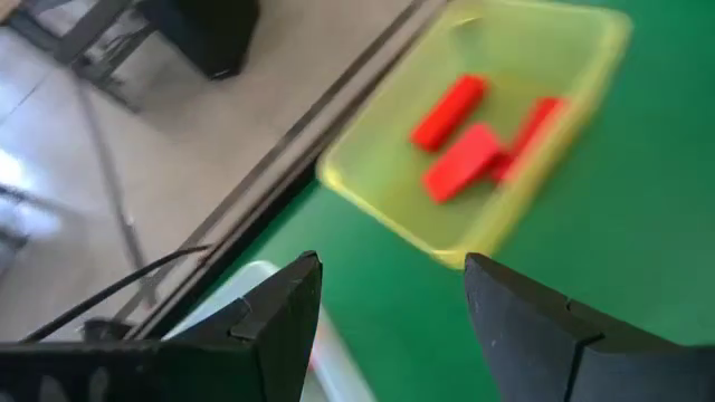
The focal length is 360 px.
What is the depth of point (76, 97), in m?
3.15
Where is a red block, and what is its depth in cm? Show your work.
Pixel: (463, 96)
Edges: (419, 147), (479, 77)
Apparent span = √((479 - 419)² + (147 - 77)²) = 92 px
Physical span ≈ 7.7 cm
Distance from the camera = focal length · physical span / apparent span = 360 · 7.7 / 92 = 30.1 cm
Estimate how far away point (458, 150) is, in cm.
27.6
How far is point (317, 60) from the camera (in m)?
1.89
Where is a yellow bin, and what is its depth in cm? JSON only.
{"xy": [542, 48], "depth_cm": 26.4}
